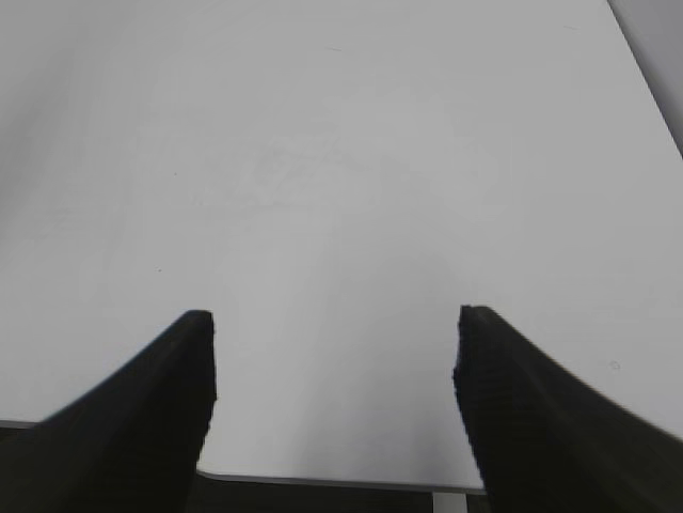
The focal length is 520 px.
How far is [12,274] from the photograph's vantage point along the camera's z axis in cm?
39.6

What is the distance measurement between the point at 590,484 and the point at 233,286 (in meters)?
0.348

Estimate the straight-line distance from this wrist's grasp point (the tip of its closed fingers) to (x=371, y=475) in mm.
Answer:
227

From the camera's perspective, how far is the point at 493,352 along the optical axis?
0.098m

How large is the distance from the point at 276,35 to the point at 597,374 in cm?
46.9

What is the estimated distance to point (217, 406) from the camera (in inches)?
13.33

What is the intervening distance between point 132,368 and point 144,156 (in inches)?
16.55

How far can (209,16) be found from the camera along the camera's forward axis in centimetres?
61.5

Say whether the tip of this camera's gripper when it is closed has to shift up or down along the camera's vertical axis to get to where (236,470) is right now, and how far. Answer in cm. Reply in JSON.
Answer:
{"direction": "down", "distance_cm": 11.4}

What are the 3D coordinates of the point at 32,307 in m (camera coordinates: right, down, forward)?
(-0.224, 0.050, 0.380)

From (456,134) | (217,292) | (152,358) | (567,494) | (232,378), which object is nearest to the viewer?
(567,494)

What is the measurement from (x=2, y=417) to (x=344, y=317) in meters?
0.227

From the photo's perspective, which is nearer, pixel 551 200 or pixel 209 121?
pixel 551 200

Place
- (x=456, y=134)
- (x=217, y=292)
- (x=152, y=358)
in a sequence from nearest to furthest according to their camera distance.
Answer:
(x=152, y=358) < (x=217, y=292) < (x=456, y=134)

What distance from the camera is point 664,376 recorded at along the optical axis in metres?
0.354

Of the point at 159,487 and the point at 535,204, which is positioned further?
the point at 535,204

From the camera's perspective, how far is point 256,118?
50.9cm

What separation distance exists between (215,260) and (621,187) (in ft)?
1.152

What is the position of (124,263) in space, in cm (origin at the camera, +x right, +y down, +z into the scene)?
(-16.9, 2.0, 40.4)

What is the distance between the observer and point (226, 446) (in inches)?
12.75

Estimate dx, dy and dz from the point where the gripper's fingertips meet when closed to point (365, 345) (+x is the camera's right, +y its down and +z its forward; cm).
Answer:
(1.6, 5.0, 24.4)

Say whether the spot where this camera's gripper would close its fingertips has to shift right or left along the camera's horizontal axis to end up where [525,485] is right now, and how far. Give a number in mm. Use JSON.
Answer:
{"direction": "right", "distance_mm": 30}

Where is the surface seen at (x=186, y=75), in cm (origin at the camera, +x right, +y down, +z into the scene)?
(-16.4, -16.8, 54.8)

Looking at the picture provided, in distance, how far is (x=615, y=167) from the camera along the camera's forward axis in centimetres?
47.4

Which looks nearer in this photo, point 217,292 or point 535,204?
point 217,292

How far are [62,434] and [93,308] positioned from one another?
0.340m

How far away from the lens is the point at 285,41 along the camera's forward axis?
1.932 ft
